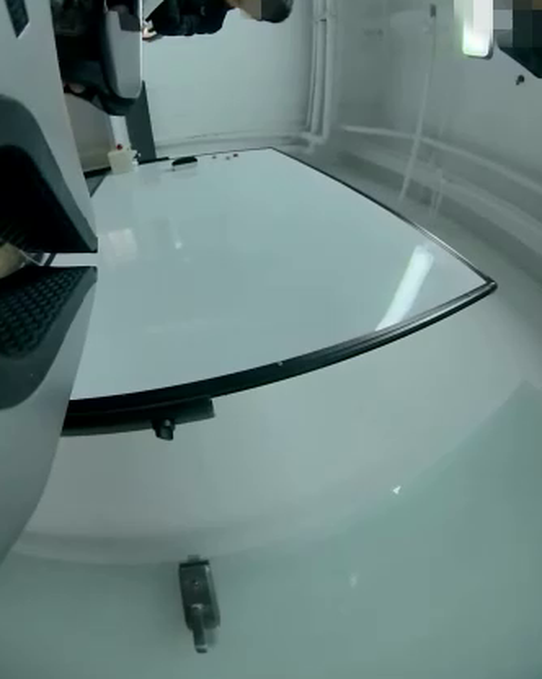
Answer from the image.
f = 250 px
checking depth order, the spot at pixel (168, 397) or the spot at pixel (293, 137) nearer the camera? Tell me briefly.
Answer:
Closer: the spot at pixel (168, 397)
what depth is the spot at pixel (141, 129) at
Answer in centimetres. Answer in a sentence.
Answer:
It's roughly 150.8 cm from the lens.
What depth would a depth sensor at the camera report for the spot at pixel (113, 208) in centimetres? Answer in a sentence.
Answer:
That's 56.3 cm.
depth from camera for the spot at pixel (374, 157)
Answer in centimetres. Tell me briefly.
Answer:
Roughly 217.1 cm.
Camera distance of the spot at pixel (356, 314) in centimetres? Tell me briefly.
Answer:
37.3 cm or so.
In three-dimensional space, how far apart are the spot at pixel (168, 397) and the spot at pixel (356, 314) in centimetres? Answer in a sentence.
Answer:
The distance is about 28.2 cm.
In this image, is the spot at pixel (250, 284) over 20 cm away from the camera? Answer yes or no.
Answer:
yes
